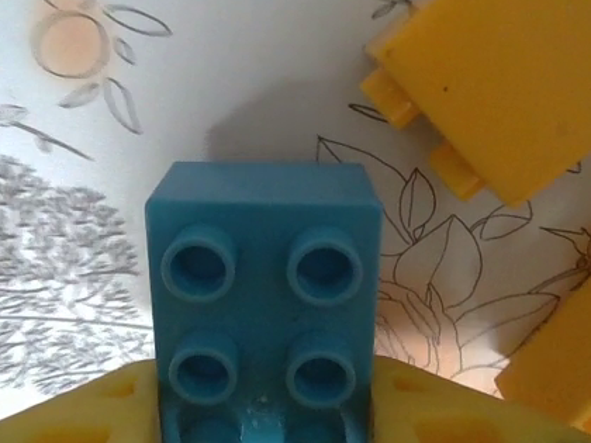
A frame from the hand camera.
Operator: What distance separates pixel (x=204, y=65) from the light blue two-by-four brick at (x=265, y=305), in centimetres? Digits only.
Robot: 4.1
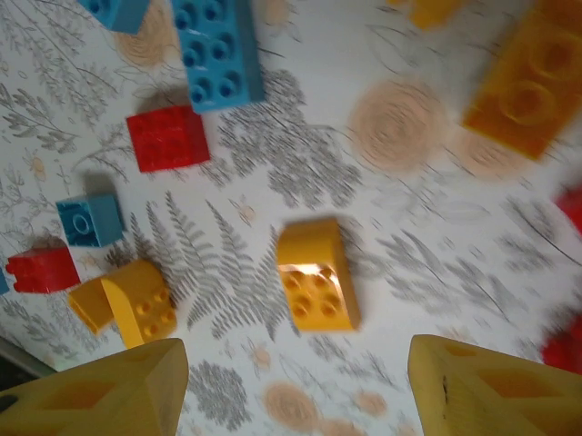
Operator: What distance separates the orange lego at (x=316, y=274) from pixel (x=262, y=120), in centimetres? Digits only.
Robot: 8.3
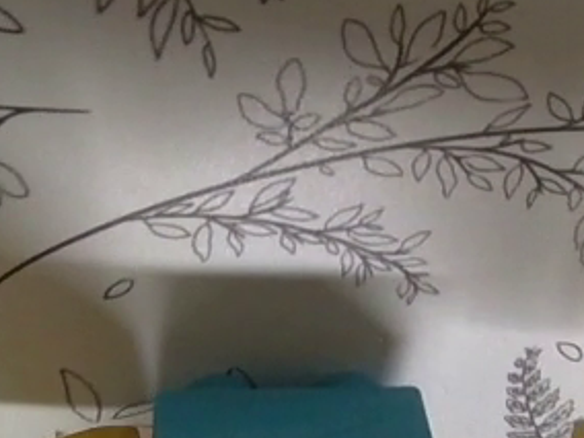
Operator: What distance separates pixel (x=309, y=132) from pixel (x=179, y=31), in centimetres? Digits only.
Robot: 1.6
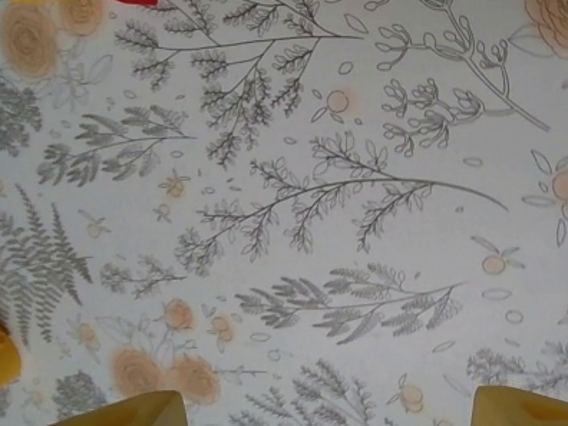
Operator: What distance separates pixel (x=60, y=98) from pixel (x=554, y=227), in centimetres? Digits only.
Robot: 24.3
